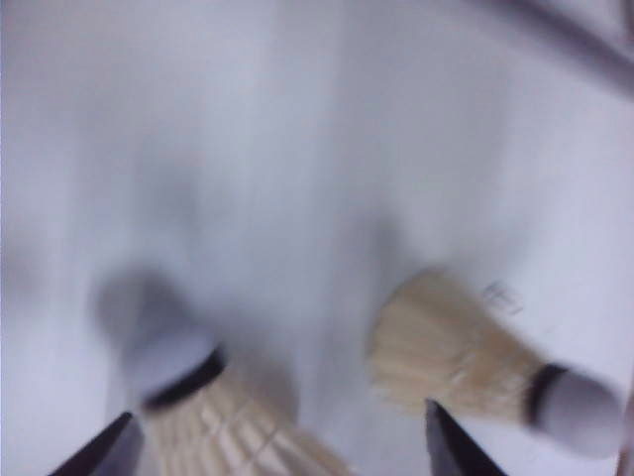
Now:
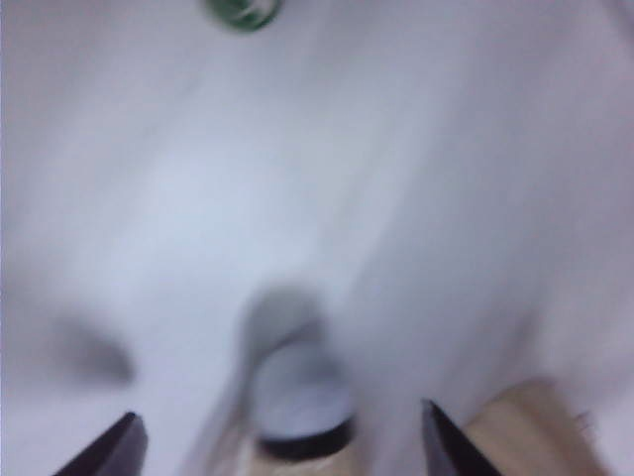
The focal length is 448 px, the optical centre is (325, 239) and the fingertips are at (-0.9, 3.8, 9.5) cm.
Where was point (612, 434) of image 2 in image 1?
[533, 293]
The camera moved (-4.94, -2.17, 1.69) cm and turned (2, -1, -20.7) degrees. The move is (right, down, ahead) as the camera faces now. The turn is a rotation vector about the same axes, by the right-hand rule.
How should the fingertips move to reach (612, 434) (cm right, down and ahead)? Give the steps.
Match in image 1: (533, 293)
Lens distortion: small
With the camera's turn undone = (533, 293) rotated by (-2, 1, 20.7) degrees = (508, 382)
Disparity in x = 508 - 612 = -104 px
Pixels from centre = 508 - 325 = 183 px
Depth = (focal length * move right - pixels from centre * move ahead) / disparity = (448 * (-4.94) - 183 * 1.69) / (-104) = (-2213.12 - 309.27) / (-104) = -2522.39 / (-104) = 24.3 cm
Right of the camera = (x - centre x) * depth / focal length = (612 - 325) * 24.3 / 448 = 15.6 cm
Down from the camera = (y - centre y) * depth / focal length = (434 - 239) * 24.3 / 448 = 10.6 cm
From the fingertips = (right, down, depth) - fingertips = (15.6, 10.6, 24.3) - (-0.9, 3.8, 9.5) = (16.5, 6.8, 14.8) cm
Between the fingers? no
